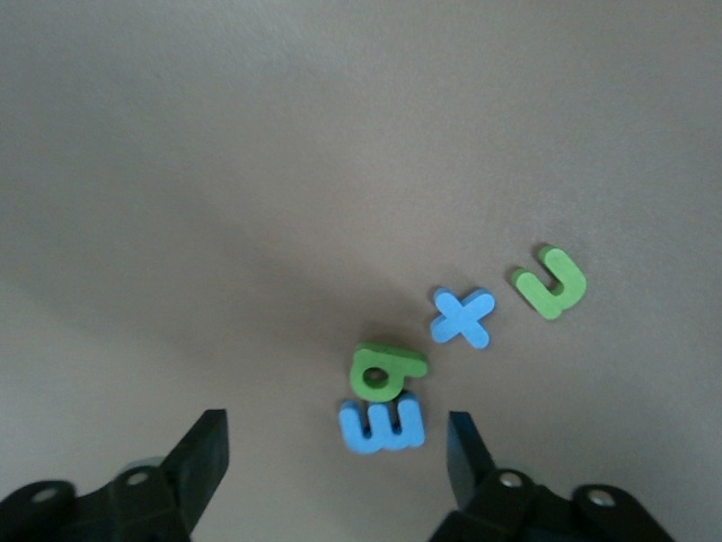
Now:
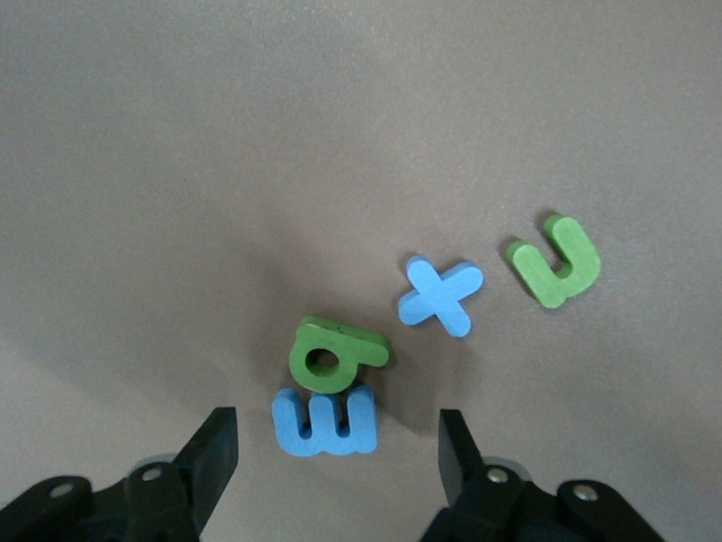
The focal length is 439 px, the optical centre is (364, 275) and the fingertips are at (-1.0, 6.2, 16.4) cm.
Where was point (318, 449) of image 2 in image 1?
[378, 447]
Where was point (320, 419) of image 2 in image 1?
[378, 422]
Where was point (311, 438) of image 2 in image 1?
[372, 438]
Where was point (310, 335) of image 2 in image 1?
[364, 358]
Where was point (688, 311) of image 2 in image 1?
[663, 310]
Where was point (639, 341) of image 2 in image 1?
[626, 338]
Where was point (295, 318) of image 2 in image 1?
[351, 345]
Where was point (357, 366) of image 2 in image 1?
[403, 378]
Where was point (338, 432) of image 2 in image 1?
[393, 431]
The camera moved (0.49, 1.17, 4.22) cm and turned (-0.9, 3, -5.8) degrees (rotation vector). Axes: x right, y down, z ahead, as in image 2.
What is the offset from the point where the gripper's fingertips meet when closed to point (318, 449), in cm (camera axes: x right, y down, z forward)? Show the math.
In image 1: (378, 447)
Lens distortion: small
Without the rotation = (378, 447) rotated by (0.9, -3, 5.8) degrees = (338, 439)
Parallax in x = 338 - 318 = 20 px
Pixels from centre = 338 - 364 = -26 px
Depth = (focal length · move right - pixels from centre · move ahead) / parallax = (439 · 0.49 - (-26) · 4.22) / 20 = (215.11 - (-109.72)) / 20 = 324.83 / 20 = 16.2 cm
Right of the camera = (x - centre x) · depth / focal length = (318 - 364) · 16.2 / 439 = -1.7 cm
Down from the camera = (y - centre y) · depth / focal length = (449 - 275) · 16.2 / 439 = 6.4 cm
From the fingertips = (right, down, depth) - fingertips = (-1.7, 6.4, 16.2) - (-1.0, 6.2, 16.4) = (-0.7, 0.2, -0.2) cm
Between the fingers? yes
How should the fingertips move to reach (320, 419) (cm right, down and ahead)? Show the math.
In image 1: (378, 422)
Lens distortion: small
Without the rotation = (378, 422) rotated by (0.9, -3, 5.8) degrees = (341, 414)
Parallax in x = 341 - 320 = 21 px
Pixels from centre = 341 - 364 = -23 px
Depth = (focal length · move right - pixels from centre · move ahead) / parallax = (439 · 0.49 - (-23) · 4.22) / 21 = (215.11 - (-97.06)) / 21 = 312.17 / 21 = 14.9 cm
Right of the camera = (x - centre x) · depth / focal length = (320 - 364) · 14.9 / 439 = -1.5 cm
Down from the camera = (y - centre y) · depth / focal length = (419 - 275) · 14.9 / 439 = 4.9 cm
From the fingertips = (right, down, depth) - fingertips = (-1.5, 4.9, 14.9) - (-1.0, 6.2, 16.4) = (-0.5, -1.3, -1.5) cm
Between the fingers? maybe
